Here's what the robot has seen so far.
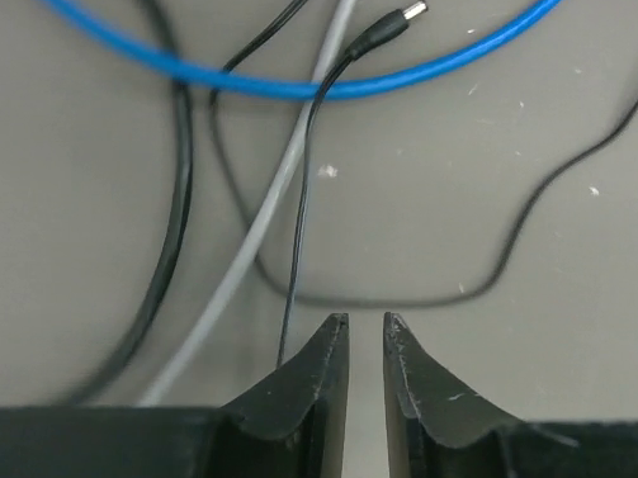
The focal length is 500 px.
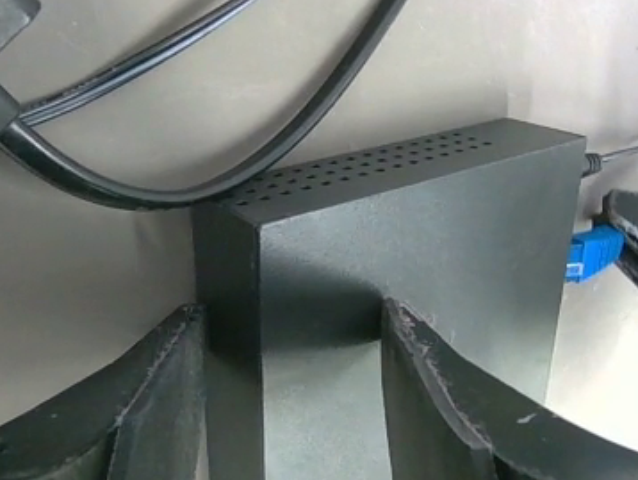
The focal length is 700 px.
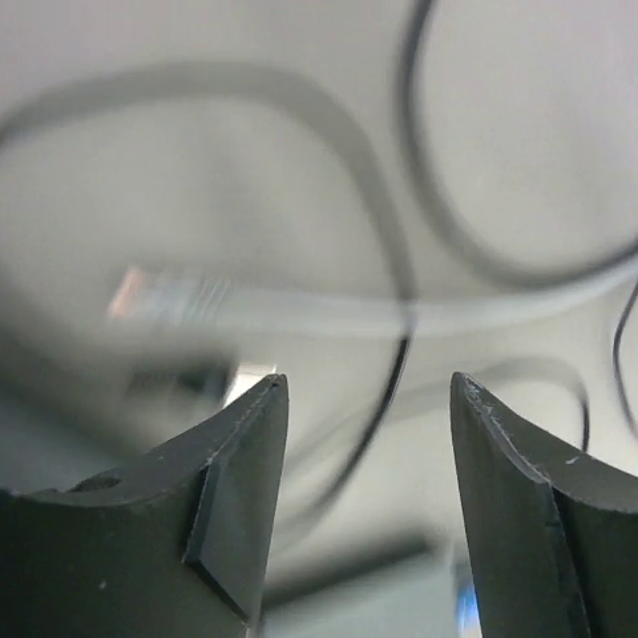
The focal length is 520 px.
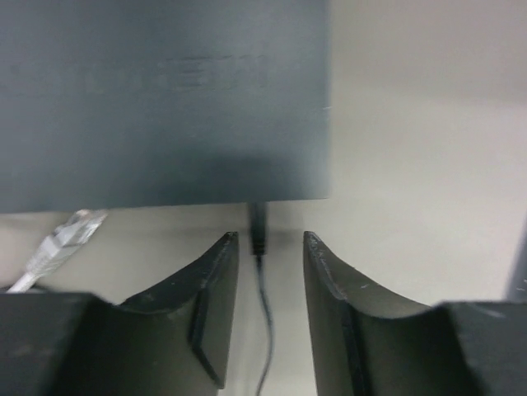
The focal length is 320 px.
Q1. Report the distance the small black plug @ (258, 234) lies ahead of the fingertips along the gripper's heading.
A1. 5 millimeters.

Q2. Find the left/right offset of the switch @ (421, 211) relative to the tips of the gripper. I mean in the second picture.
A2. 27 millimeters to the right.

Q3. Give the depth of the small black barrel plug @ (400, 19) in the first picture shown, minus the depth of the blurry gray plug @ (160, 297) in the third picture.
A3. -29 millimeters.

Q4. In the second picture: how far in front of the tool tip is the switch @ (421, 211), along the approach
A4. 14 millimeters.

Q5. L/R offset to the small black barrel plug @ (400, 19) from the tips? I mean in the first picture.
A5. 12 millimeters to the right.

